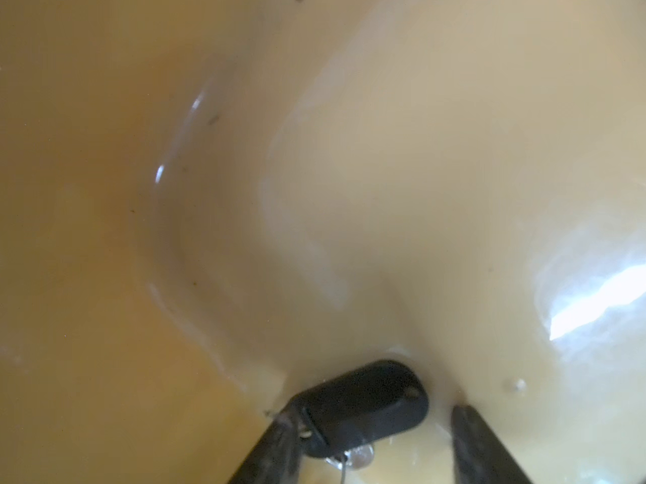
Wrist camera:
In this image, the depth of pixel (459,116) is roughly 0.068 m.
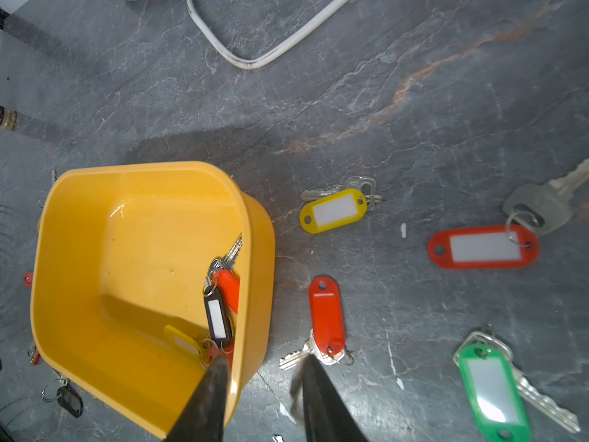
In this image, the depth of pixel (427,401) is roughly 0.159 m.
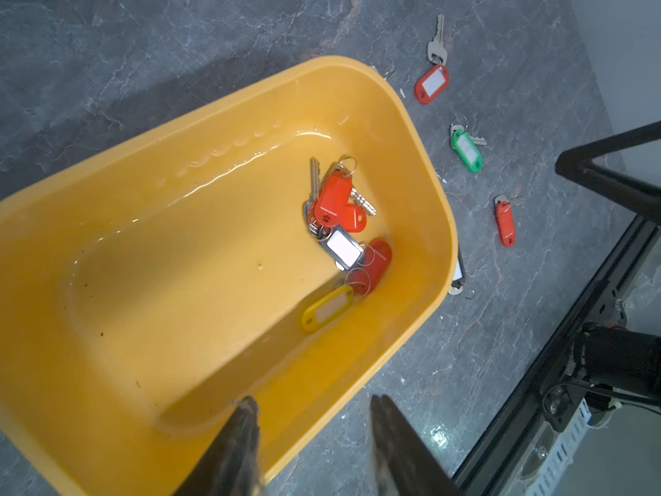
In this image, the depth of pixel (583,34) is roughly 0.421 m.
